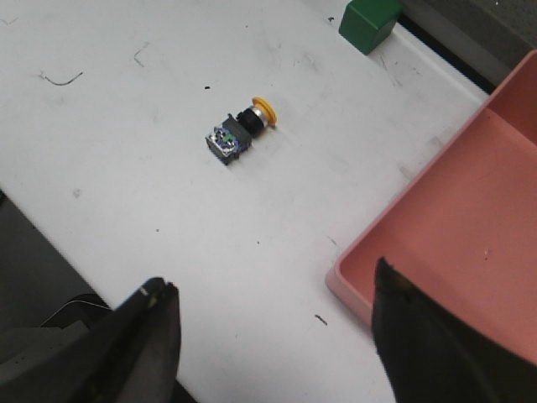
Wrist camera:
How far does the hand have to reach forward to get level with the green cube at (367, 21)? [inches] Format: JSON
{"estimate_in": 16.2}
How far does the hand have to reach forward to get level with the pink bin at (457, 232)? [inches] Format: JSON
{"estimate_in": 12.1}
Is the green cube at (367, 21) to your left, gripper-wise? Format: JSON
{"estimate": false}
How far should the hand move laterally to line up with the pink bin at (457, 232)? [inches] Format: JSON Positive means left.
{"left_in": -7.9}
